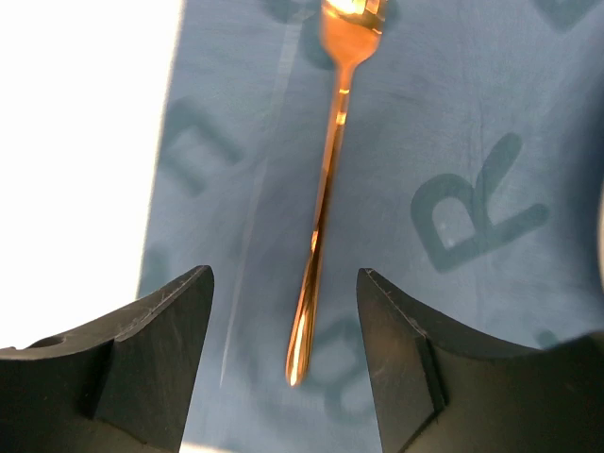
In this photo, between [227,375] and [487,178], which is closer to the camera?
[487,178]

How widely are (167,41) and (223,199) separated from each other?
0.07 metres

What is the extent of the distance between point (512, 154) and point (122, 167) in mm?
177

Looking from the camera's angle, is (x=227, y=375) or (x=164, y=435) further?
(x=227, y=375)

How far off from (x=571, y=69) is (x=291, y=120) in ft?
0.39

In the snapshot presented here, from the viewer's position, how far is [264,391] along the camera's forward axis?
0.19m

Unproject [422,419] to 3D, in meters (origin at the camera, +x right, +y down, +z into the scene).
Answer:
(0.024, 0.037, 0.072)

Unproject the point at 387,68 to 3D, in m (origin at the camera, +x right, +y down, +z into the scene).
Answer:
(0.038, -0.070, 0.156)

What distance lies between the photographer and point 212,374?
190 millimetres

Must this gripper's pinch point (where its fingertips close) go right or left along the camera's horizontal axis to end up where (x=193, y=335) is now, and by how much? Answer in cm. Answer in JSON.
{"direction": "left", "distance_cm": 3.0}

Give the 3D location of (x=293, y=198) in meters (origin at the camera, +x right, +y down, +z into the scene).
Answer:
(-0.002, -0.016, 0.170)

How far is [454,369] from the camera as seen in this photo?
0.06 m

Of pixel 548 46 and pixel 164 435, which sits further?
pixel 548 46

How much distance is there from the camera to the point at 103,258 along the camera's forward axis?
0.18 meters

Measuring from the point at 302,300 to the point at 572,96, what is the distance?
0.486ft

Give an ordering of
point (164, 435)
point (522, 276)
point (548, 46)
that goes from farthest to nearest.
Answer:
point (522, 276) → point (548, 46) → point (164, 435)

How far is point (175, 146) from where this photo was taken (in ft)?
0.55

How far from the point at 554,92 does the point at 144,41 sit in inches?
6.98

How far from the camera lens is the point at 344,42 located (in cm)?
15.4

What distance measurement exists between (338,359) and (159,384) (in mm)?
110

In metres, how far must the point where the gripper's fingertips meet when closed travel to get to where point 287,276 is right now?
0.03

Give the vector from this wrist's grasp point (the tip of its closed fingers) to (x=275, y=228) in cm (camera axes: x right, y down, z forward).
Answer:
(-0.5, -1.9, 2.3)

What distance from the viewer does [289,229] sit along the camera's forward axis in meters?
0.17

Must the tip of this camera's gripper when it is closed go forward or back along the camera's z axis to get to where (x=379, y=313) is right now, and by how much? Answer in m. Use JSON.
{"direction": "back", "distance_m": 0.041}

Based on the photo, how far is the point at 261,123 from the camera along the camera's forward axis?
0.16 m

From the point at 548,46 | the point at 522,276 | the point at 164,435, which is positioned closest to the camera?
the point at 164,435

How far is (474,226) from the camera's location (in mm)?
168
